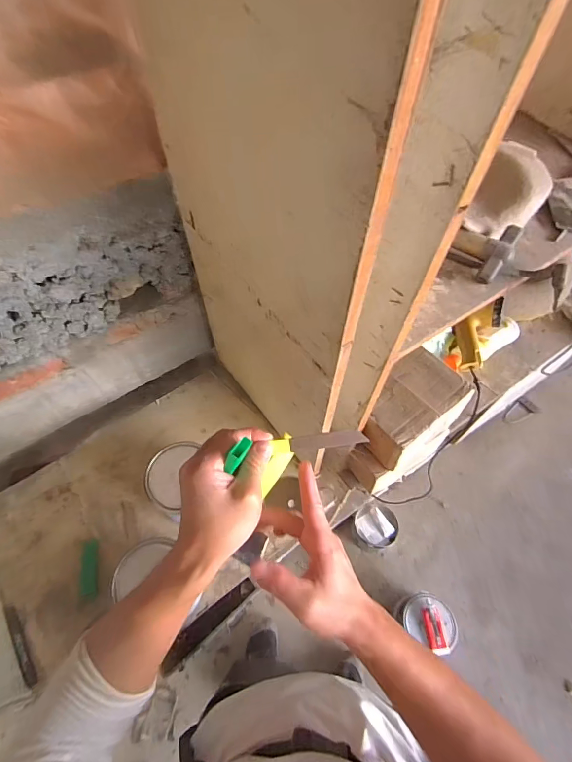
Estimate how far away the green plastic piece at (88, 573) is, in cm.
71.9
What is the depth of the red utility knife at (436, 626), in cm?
114.0
